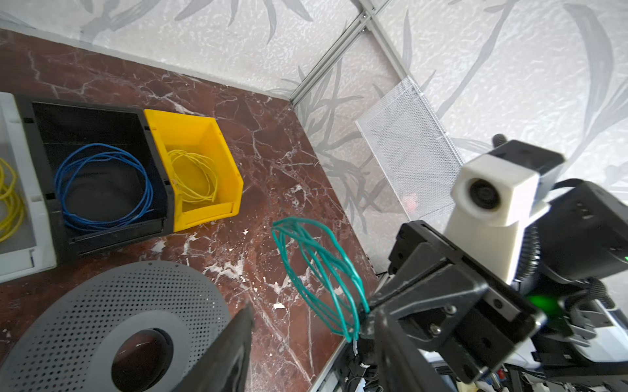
In the camera image, is the grey perforated spool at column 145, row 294 up or down from the blue coil at column 70, row 166? down
i need to know: does the grey perforated spool go farther from the camera or closer to the camera when it's moved to the yellow coil at column 203, row 162? farther
Picture-wise, does getting the yellow coil at column 203, row 162 to the grey perforated spool require moving it down or up? down
Determine whether the gripper fingers lie to the left or right of the grey perforated spool in image coordinates. right
Should the gripper move to the right or to the left in order to pull away from the blue coil at column 70, row 166? right
which direction does the blue coil at column 70, row 166 need to be dragged to reach the yellow coil at column 203, row 162, right or left? right
